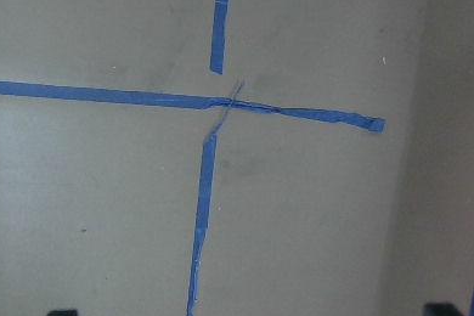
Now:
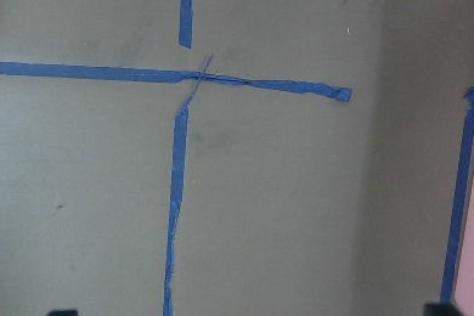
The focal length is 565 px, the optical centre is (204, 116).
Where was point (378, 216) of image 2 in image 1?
[406, 249]
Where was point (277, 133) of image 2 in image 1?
[307, 162]
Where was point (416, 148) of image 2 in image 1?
[448, 181]
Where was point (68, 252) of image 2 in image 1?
[91, 276]
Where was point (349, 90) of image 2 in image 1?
[382, 120]
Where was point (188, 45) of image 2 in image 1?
[220, 71]
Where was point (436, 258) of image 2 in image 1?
[464, 292]
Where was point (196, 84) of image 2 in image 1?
[225, 111]
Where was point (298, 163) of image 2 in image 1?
[327, 193]
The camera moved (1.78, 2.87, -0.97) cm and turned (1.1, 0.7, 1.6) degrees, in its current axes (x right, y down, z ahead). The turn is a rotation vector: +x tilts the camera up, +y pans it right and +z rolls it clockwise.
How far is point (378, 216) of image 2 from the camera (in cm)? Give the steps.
Match in image 1: (406, 249)
Lens distortion: small
With the camera's turn undone = (406, 249) rotated by (-1.1, -0.7, -1.6) degrees = (403, 254)
Disparity in y = 254 − 216 = 38 px
Pixels from centre = 254 − 116 = 138 px
Depth = (focal length × move down − pixels from centre × move ahead) / disparity = (565 × 2.87 − 138 × (-0.97)) / 38 = (1621.55 − (-133.86)) / 38 = 1755.41 / 38 = 46.2 cm
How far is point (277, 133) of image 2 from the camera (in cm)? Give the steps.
Match in image 1: (307, 162)
Lens distortion: small
With the camera's turn undone = (307, 162) rotated by (-1.1, -0.7, -1.6) degrees = (301, 170)
Disparity in y = 170 − 133 = 37 px
Pixels from centre = 170 − 116 = 54 px
Depth = (focal length × move down − pixels from centre × move ahead) / disparity = (565 × 2.87 − 54 × (-0.97)) / 37 = (1621.55 − (-52.38)) / 37 = 1673.93 / 37 = 45.2 cm
